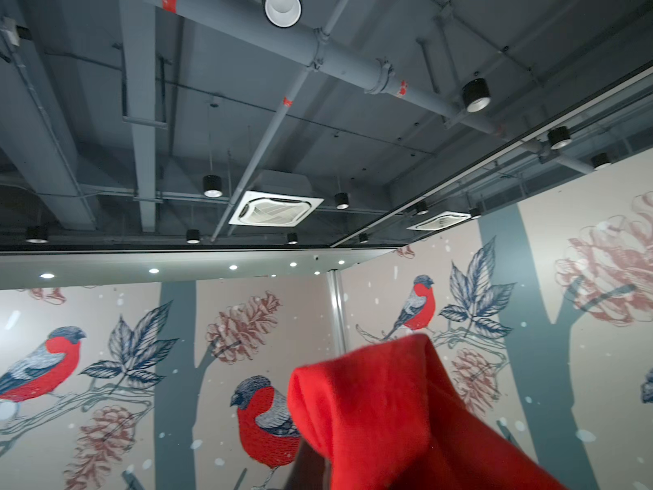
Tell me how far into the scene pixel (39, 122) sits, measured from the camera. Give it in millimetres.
About 2049 millimetres
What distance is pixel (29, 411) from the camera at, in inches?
About 23.2 inches
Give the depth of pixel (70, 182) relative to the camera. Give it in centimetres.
About 269.2 centimetres
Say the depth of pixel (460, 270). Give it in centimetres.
About 63.8 centimetres
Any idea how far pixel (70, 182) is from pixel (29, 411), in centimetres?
About 291.3 centimetres
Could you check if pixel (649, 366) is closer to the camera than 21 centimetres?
No
